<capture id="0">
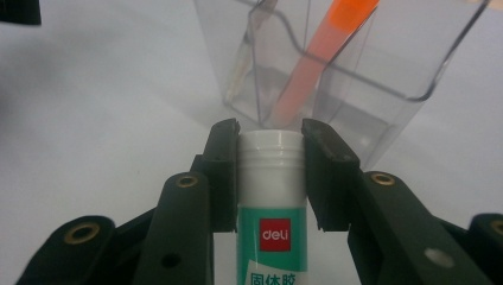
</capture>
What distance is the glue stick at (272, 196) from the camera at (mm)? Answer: about 87 millimetres
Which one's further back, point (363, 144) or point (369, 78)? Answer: point (369, 78)
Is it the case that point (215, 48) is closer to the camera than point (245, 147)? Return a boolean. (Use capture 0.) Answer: false
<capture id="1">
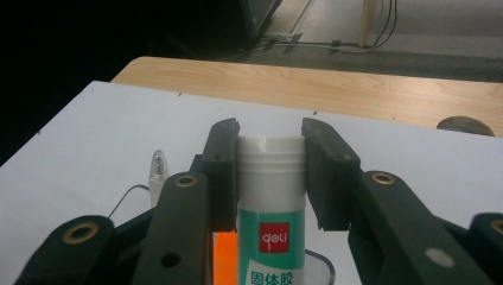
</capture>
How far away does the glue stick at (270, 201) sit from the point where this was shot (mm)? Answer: about 87 millimetres
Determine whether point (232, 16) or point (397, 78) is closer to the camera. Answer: point (397, 78)
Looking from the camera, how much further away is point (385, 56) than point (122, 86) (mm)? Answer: about 933 millimetres
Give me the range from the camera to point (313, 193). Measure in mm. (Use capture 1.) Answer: about 87 millimetres
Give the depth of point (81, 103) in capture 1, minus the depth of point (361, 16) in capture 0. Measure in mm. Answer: 301 millimetres
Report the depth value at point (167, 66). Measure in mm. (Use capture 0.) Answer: about 244 millimetres
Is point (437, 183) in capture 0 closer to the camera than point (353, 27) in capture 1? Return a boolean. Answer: true
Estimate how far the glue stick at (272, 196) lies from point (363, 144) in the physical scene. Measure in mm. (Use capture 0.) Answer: about 77 millimetres
